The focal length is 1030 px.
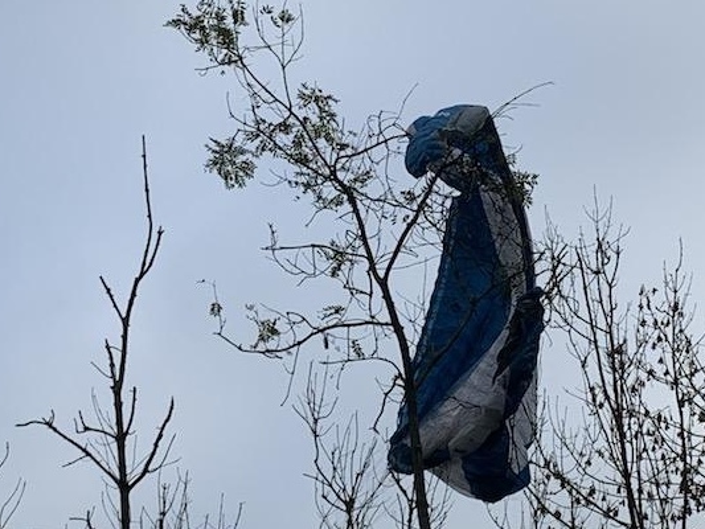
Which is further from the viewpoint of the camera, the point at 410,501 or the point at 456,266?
the point at 410,501

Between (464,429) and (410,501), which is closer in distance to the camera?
(464,429)

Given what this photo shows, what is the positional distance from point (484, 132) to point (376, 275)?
1107 mm

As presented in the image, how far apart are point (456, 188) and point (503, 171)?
0.30 metres

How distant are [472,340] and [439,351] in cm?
56

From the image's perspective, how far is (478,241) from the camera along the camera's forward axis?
6.08 metres

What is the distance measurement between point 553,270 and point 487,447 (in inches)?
42.5

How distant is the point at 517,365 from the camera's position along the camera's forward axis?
233 inches

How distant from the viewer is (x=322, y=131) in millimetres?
5646

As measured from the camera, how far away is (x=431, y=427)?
5583 millimetres

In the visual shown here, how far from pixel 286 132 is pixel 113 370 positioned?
10.6 ft

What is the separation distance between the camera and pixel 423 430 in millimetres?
5600

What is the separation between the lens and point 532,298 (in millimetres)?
5805

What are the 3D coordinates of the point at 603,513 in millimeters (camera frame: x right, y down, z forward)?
(1616, 1604, 6578)

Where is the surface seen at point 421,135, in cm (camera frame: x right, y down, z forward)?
(39, -73, 582)

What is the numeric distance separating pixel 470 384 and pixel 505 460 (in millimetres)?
502

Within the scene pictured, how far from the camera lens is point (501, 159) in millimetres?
5884

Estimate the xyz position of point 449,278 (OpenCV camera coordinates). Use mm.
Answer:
(566, 81, 6045)

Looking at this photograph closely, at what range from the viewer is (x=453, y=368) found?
19.3 feet

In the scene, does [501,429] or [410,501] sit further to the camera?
[410,501]

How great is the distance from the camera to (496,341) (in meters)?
5.93
